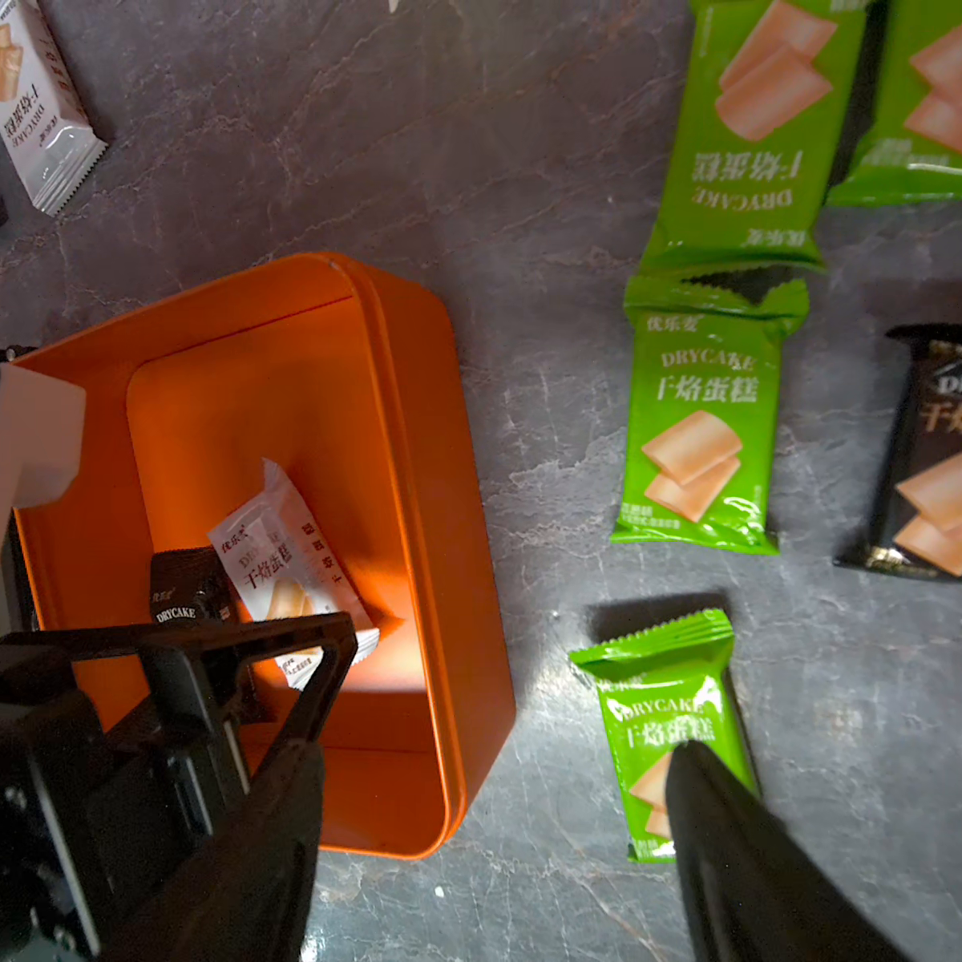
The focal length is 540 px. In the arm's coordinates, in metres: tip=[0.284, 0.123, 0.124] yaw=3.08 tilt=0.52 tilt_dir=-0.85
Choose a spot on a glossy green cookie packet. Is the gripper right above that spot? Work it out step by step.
Glossy green cookie packet: at (773, 51)
Where the gripper would land: (606, 585)
Gap right in the picture ≈ 0.046 m
Gap up in the picture ≈ 0.154 m
Picture right, in the arm's axes = (cos(yaw), sin(yaw)) = (cos(3.08), sin(3.08)) = (-0.998, 0.062)
Picture up, in the arm's axes = (-sin(yaw), cos(yaw)) = (-0.062, -0.998)
Move = gap right × picture right + gap up × picture up = 0.046 × (-0.998, 0.062) + 0.154 × (-0.062, -0.998) = (-0.055, -0.151) m
Target = tip + move = (0.284, 0.123) + (-0.055, -0.151) = (0.229, -0.028) m
Distance to move = √((-0.055)² + (-0.151)²) = 0.161 m
Lined up (within 0.02 m)? 0.161 ≥ 0.02, so no
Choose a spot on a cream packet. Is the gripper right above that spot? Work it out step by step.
Cream packet: at (286, 572)
Where the gripper would land: (606, 585)
Gap right in the picture ≈ -0.133 m
Gap up in the picture ≈ -0.005 m (as if seen from straight overhead; perspective puts the point's pixel above the landing spot)
Picture right, in the arm's axes = (cos(yaw), sin(yaw)) = (cos(3.08), sin(3.08)) = (-0.998, 0.062)
Picture up, in the arm's axes = (-sin(yaw), cos(yaw)) = (-0.062, -0.998)
Move = gap right × picture right + gap up × picture up = -0.133 × (-0.998, 0.062) + (-0.005) × (-0.062, -0.998) = (0.133, -0.003) m
Target = tip + move = (0.284, 0.123) + (0.133, -0.003) = (0.417, 0.120) m
Distance to move = √(0.133² + (-0.003)²) = 0.133 m
Lined up (within 0.02 m)? 0.133 ≥ 0.02, so no
